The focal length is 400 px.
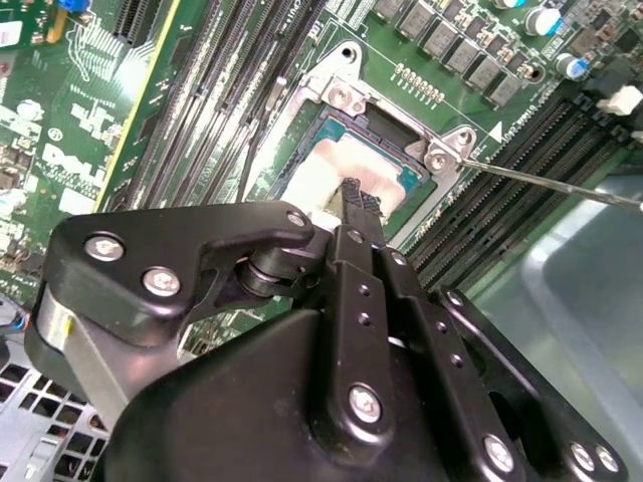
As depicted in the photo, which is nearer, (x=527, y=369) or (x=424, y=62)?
(x=527, y=369)

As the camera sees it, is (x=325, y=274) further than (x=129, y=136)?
No

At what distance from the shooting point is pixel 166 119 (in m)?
0.151

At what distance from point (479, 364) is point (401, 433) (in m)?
0.046

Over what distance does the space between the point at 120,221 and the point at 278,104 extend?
90mm

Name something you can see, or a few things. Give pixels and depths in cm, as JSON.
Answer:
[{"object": "cpu", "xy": [324, 173], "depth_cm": 15.8}]

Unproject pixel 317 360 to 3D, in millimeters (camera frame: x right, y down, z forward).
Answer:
(0, 22, 73)

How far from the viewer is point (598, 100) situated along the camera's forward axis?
0.141 metres

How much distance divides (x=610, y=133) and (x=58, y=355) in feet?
0.603

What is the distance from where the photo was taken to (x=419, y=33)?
0.133 meters

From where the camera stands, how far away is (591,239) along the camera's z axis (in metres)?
0.166

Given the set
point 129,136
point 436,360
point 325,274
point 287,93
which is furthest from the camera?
point 287,93

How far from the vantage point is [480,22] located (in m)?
0.135

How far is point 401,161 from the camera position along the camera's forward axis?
159 millimetres

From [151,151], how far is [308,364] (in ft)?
0.395

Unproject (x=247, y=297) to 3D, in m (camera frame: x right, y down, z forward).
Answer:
(-0.019, 0.016, 0.108)

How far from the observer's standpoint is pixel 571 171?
0.162 meters

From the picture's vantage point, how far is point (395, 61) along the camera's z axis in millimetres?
143
